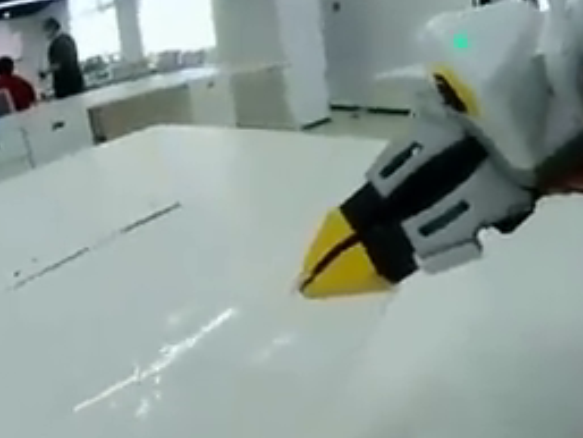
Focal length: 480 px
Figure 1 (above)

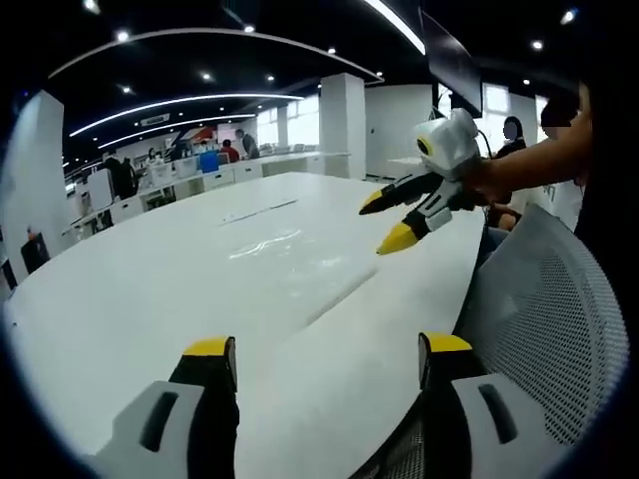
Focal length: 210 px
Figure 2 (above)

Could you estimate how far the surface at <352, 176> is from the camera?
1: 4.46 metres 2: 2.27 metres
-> 1
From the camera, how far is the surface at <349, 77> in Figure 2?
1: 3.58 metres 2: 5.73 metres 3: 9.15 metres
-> 1
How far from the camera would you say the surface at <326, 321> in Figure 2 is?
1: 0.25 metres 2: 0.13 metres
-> 1
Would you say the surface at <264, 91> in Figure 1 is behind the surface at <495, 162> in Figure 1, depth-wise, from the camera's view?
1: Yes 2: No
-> 1
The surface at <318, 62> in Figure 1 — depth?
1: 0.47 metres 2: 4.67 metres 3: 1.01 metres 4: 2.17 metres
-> 2
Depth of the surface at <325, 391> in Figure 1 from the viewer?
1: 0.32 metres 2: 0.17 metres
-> 1
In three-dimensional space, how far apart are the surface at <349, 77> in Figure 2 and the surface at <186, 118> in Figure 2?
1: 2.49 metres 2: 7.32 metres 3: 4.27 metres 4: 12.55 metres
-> 3
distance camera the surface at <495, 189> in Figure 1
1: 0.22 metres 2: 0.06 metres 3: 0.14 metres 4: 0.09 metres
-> 1
